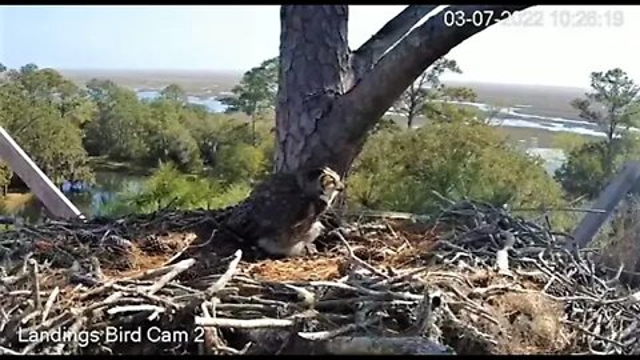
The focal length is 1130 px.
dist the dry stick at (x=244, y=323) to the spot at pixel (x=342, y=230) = 1.78 metres
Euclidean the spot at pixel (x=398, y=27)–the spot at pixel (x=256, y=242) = 1.37 metres
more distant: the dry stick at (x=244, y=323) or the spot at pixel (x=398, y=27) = The spot at pixel (x=398, y=27)
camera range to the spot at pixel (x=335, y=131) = 5.63 metres
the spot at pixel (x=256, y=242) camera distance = 5.70 metres
